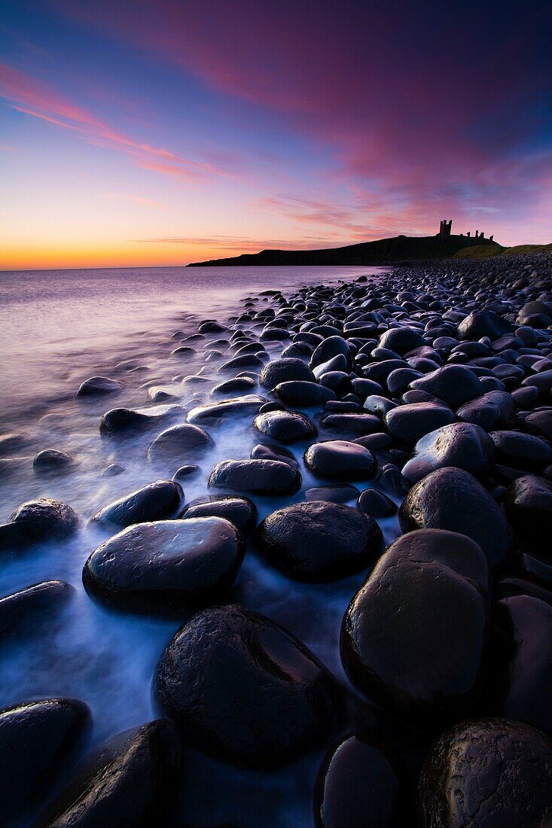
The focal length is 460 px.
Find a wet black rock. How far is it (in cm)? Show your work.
Location: (420, 628)
Endpoints: (407, 719), (435, 532)
Size in pixels = √((435 - 407)² + (719 - 532)²) = 189 px
Actual size ≈ 55.0 cm
Distance = focal length · actual size / size in pixels = 460 · 55.0 / 189 = 133.9 cm
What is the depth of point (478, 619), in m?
1.32
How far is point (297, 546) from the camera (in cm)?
182.2
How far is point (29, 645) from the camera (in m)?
1.61
